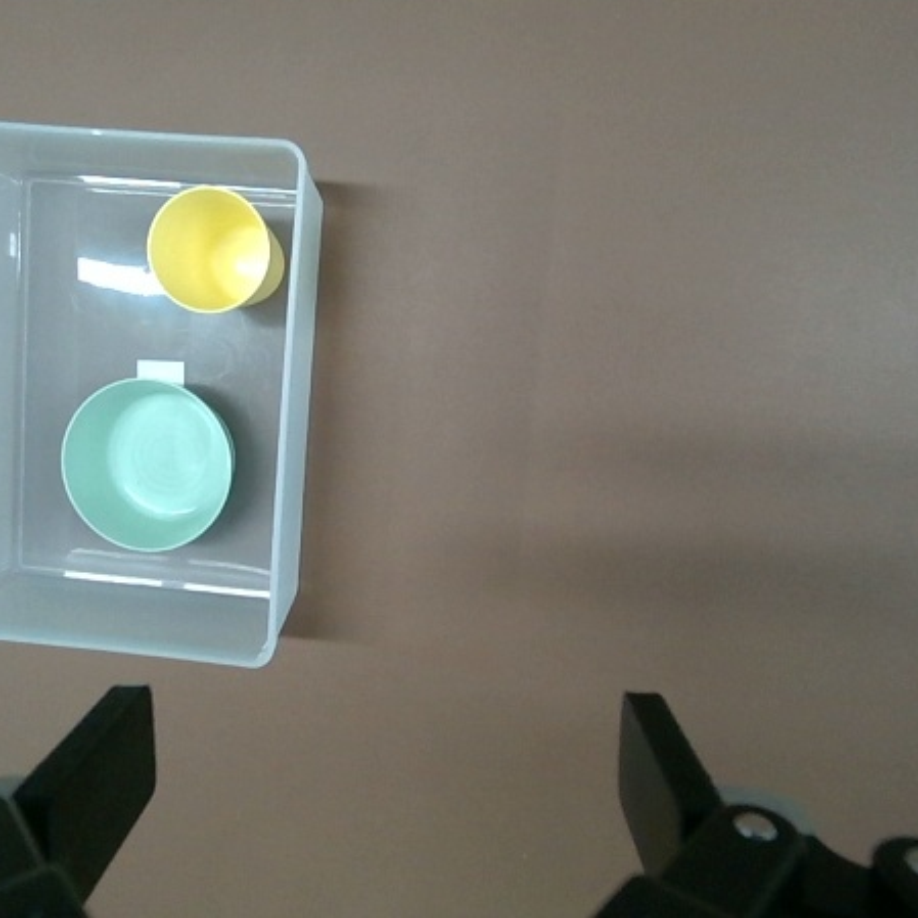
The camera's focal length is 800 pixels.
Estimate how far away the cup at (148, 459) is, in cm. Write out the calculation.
Physical size ≈ 12.2 cm
Opposite edges: (148, 381), (148, 551)
Size in the image = 551 − 381 = 170 px
Depth = focal length × physical size / size in the image = 800 × 12.2 / 170 = 57.4 cm
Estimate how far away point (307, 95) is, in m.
0.555
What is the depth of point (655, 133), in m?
0.546
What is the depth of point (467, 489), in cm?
57.7
